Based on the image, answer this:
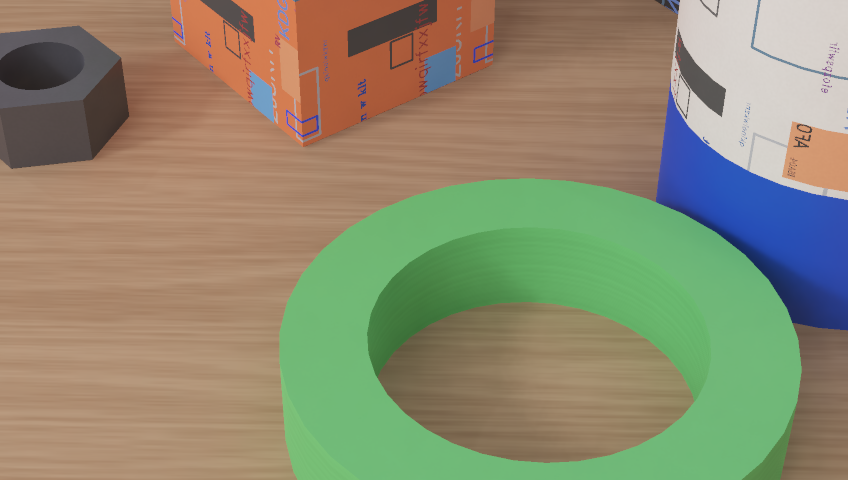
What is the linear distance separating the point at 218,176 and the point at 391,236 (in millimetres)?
77

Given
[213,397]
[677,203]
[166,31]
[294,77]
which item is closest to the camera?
[213,397]

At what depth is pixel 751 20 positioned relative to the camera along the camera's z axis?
1.148 feet

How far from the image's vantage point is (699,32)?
369mm

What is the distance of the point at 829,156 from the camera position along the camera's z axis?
357mm

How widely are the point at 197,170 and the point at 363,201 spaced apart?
1.90 inches

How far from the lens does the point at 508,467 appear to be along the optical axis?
12.61 inches

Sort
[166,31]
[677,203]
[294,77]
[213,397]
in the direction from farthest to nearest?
[166,31]
[294,77]
[677,203]
[213,397]

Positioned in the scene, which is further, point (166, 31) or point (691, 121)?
point (166, 31)

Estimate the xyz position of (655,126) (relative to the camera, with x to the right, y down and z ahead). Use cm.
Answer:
(6.6, -3.3, 45.4)

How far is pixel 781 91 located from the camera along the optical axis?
35.3cm

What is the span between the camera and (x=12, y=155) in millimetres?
434

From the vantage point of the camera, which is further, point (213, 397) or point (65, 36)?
point (65, 36)

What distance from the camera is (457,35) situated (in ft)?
1.511

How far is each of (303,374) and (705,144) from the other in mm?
114

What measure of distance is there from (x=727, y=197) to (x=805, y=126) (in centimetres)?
3.2

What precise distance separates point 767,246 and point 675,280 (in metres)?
0.029

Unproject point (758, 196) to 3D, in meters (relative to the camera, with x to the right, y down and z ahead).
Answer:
(0.079, -0.010, 0.373)

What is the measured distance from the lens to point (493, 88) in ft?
1.537

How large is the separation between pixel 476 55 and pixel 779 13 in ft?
0.464

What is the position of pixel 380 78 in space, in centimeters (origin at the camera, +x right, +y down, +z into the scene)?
(-1.2, -4.6, 44.9)

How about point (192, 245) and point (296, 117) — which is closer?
point (192, 245)

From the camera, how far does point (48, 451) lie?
0.356 meters
